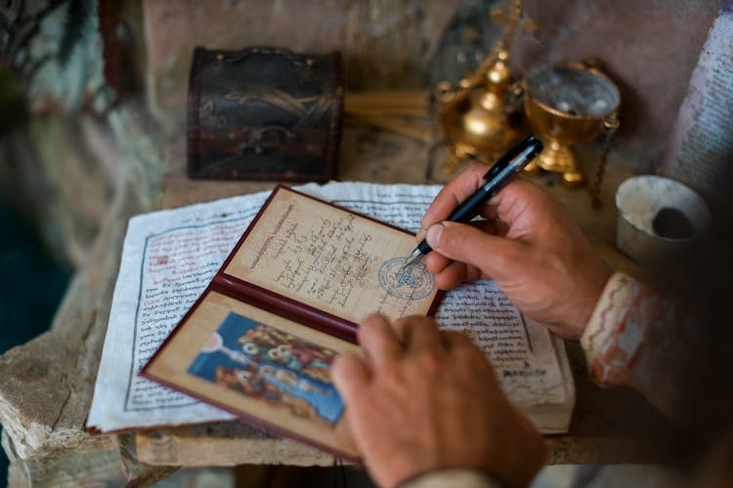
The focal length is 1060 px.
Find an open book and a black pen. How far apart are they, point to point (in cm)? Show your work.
Open book: pixel (290, 312), depth ≈ 77.9 cm
Black pen: pixel (488, 187), depth ≈ 80.1 cm
Gap in the image plane ≈ 17.4 cm
Depth gap = 80.1 - 77.9 = 2.2 cm
Straight-line distance = √(gap in the image plane² + depth gap²) = √(17.4² + 2.2²) = 17.5 cm
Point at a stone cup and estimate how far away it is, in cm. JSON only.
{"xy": [659, 219], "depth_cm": 93.5}
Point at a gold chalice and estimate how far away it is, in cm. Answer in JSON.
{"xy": [569, 112], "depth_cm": 99.3}
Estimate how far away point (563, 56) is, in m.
1.03
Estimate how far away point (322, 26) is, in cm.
108.6
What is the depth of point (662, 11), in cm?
94.5
